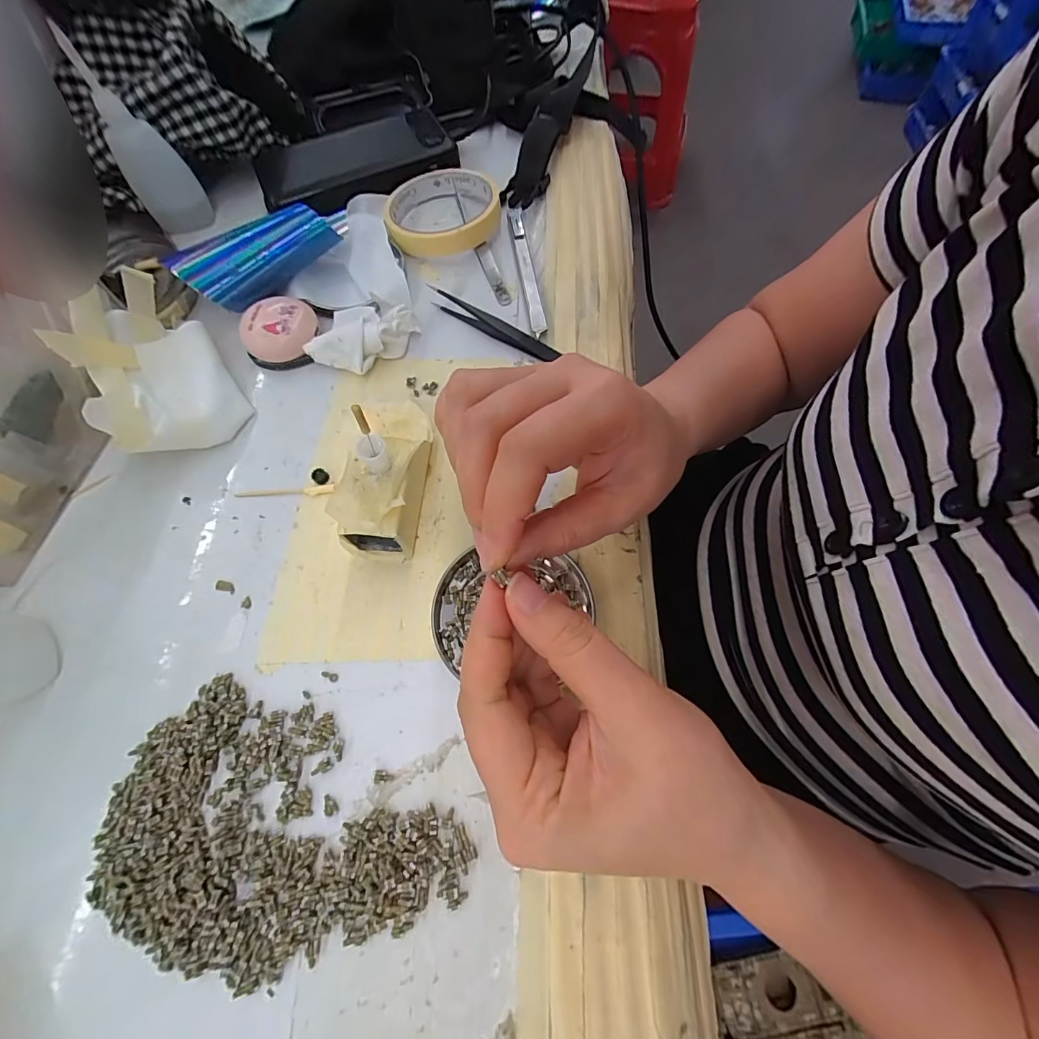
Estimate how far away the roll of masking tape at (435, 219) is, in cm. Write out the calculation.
Opposite edges: (384, 214), (501, 214)
Physical size across the view ≈ 9.0 cm
Apparent size = 501 - 384 = 117 px
Focal length ≈ 440 px
Depth = focal length · physical size / apparent size = 440 · 9.0 / 117 = 33.8 cm
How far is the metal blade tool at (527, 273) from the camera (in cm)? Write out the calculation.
Opposite edges: (512, 209), (541, 337)
Physical size across the view ≈ 9.6 cm
Apparent size = √((541 - 512)² + (337 - 209)²) = 131 px
Depth = focal length · physical size / apparent size = 440 · 9.6 / 131 = 32.2 cm
